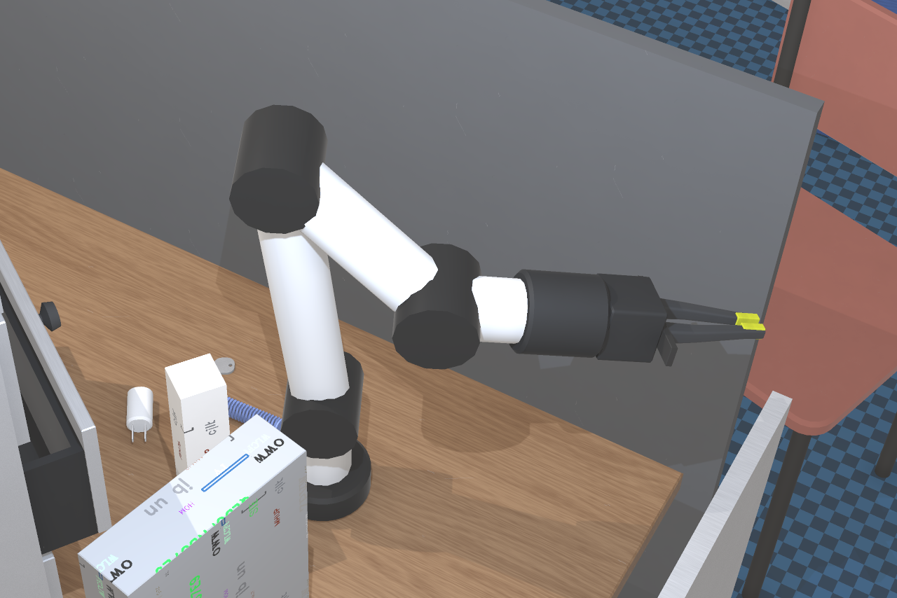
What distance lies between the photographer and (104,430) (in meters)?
1.682

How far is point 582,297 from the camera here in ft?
4.525

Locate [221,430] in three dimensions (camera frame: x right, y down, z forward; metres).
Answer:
(-0.209, 0.121, 1.517)

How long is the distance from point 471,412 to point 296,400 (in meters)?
0.265

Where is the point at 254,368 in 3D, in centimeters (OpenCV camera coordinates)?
(-20.7, 7.4, 175.0)

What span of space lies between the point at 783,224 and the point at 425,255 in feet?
1.340

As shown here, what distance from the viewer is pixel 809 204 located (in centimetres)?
269.3

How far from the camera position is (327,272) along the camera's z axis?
1.422 metres

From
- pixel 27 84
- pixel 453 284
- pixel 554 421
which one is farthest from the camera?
pixel 27 84

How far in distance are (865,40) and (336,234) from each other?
136.8 centimetres

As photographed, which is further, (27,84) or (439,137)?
(27,84)

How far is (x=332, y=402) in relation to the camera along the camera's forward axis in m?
1.512

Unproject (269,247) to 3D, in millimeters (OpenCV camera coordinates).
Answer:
(-150, -43, 1379)

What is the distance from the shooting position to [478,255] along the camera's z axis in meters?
1.829

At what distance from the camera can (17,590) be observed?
1.390m

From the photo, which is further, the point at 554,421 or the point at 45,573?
the point at 554,421

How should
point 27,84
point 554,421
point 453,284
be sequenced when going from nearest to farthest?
point 453,284 → point 554,421 → point 27,84

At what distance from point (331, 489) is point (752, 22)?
2.502m

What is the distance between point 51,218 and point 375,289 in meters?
0.675

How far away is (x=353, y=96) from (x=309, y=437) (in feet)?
1.382

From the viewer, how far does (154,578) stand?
124.2 cm

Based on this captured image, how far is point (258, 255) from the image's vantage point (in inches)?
79.97
